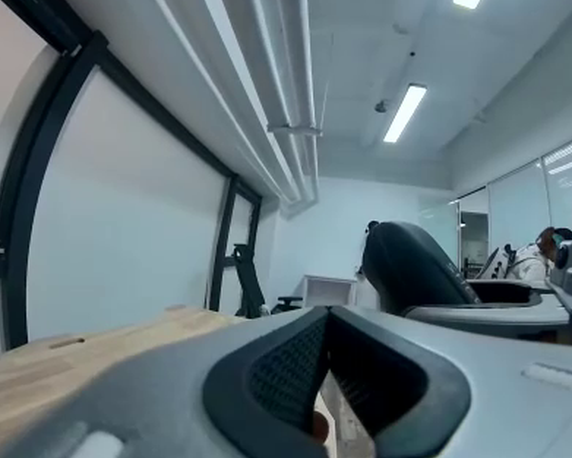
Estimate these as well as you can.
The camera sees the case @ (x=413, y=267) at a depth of 130 millimeters.
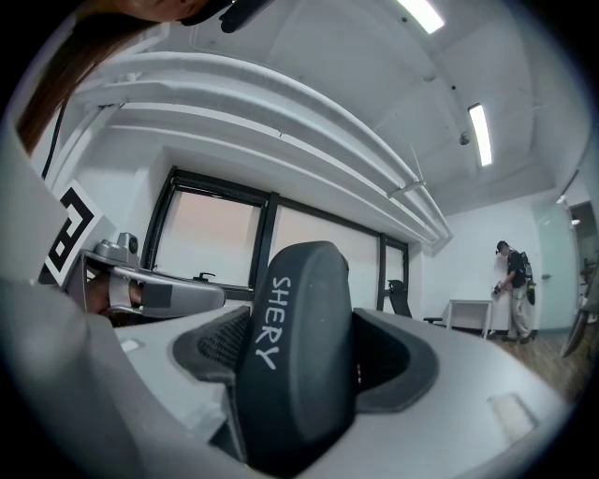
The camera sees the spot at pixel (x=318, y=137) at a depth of 853 millimeters.
